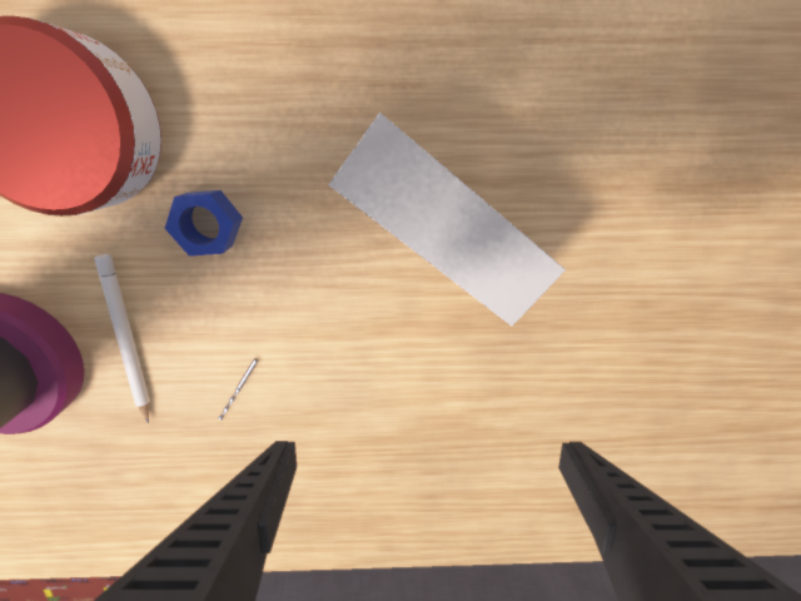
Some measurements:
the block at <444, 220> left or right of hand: right
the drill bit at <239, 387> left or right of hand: left
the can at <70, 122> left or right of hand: left
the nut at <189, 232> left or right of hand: left
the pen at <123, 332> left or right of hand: left
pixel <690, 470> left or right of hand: right
